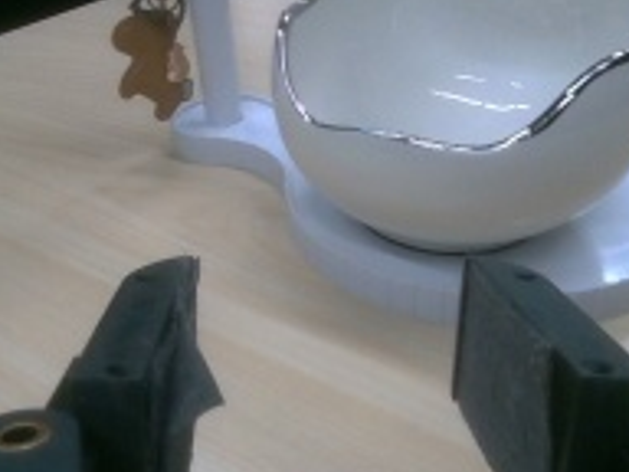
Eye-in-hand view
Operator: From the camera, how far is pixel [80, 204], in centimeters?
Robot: 33.5 cm.
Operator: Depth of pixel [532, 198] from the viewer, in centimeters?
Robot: 22.3 cm.
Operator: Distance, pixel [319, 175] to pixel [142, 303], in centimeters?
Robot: 16.3 cm.
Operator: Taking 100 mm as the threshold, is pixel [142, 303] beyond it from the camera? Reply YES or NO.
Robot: NO.
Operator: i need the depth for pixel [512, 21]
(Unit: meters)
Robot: 0.290 m.
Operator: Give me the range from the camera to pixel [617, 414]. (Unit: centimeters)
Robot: 7.3 cm.
